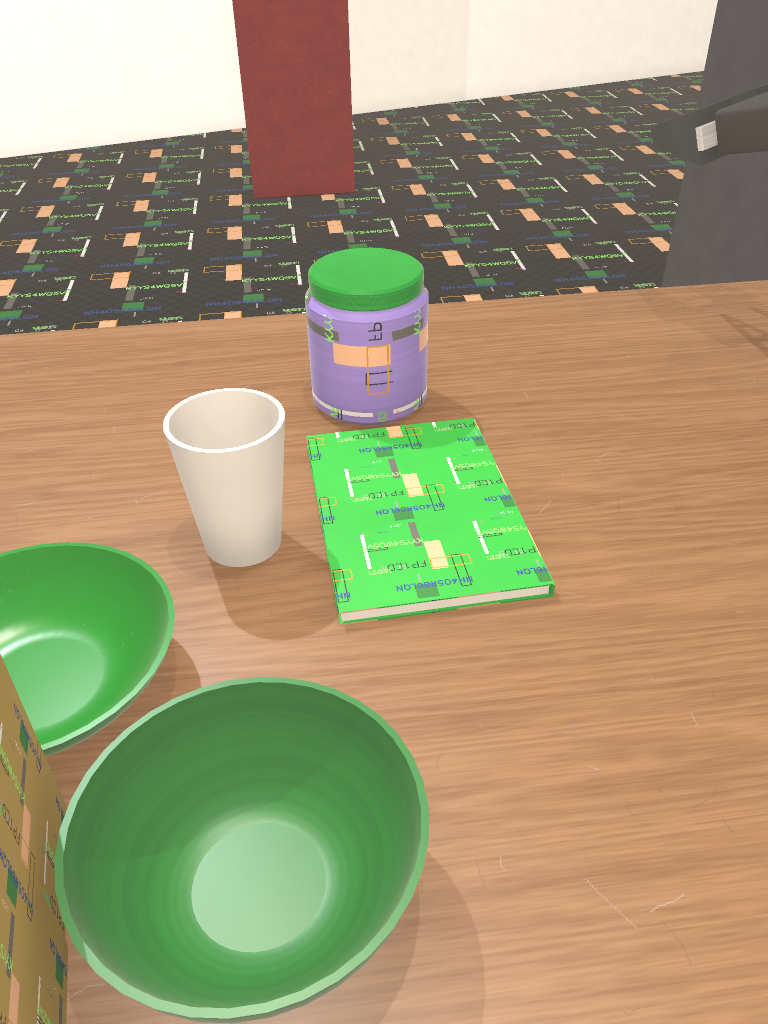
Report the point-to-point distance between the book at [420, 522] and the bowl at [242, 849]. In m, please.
around 0.230 meters
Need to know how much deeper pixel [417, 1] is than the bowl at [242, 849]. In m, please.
around 3.399 meters
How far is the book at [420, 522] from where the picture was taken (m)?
around 0.527 meters
